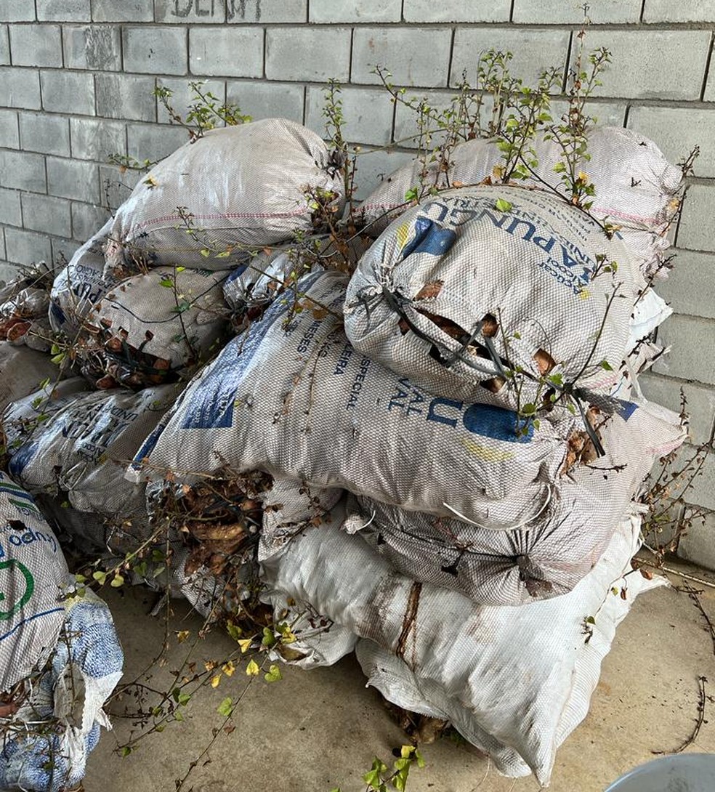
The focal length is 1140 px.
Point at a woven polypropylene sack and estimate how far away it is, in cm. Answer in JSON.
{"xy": [352, 424], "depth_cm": 189.0}
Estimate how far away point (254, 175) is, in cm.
243.9
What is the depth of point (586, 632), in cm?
203.0
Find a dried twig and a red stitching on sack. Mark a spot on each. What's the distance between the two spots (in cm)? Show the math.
Dried twig: at (697, 720), depth ≈ 218.7 cm
Red stitching on sack: at (220, 216), depth ≈ 247.0 cm
Offset in the image plane ≈ 138.9 cm
Depth offset = 247.0 - 218.7 = 28.3 cm
Distance = √(offset in the image plane² + depth offset²) = √(138.9² + 28.3²) = 141.8 cm
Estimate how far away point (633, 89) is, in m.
2.488
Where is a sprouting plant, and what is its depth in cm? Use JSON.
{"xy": [201, 111], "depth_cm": 285.5}
